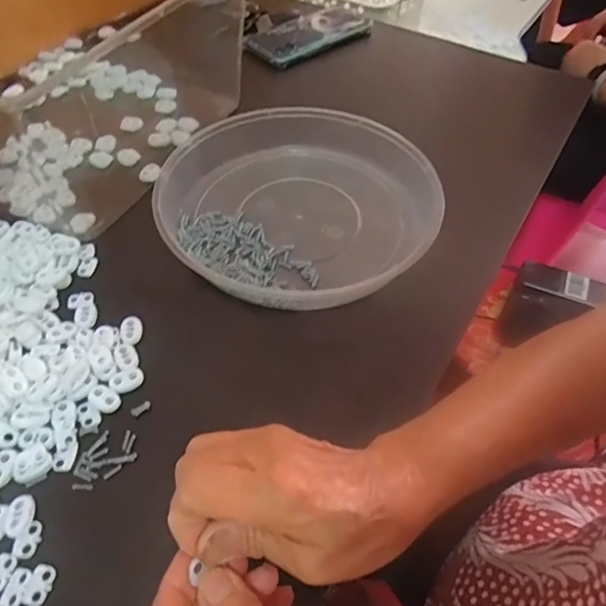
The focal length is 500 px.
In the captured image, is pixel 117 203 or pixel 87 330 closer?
pixel 87 330

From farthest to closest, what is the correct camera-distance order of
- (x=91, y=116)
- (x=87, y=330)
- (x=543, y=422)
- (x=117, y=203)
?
(x=91, y=116) → (x=117, y=203) → (x=87, y=330) → (x=543, y=422)

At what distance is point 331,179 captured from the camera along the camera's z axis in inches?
19.05

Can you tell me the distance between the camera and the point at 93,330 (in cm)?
37.0

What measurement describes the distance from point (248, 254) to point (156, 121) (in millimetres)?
220

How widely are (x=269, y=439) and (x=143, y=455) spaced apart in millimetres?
114

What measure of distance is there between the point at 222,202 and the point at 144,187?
7.8 cm

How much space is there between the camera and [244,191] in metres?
0.464

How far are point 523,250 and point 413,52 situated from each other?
1.926 feet

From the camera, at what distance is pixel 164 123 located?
0.531m

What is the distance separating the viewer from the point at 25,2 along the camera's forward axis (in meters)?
0.618

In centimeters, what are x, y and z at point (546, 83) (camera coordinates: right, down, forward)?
(29.9, -26.9, 61.9)

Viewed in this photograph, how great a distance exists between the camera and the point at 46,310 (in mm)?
382

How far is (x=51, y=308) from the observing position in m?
0.386

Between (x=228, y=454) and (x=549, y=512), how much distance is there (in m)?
0.255

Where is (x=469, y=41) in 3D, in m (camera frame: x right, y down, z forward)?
(0.305, -0.480, 0.924)

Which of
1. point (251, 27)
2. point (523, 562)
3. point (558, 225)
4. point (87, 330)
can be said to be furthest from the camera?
point (558, 225)

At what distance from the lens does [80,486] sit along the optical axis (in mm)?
302

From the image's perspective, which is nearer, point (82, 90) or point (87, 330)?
point (87, 330)

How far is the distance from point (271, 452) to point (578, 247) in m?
1.441

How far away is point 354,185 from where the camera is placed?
1.575ft

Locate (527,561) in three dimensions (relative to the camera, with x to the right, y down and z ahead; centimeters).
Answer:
(14.3, 16.4, 32.0)

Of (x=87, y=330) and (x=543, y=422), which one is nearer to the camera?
(x=543, y=422)
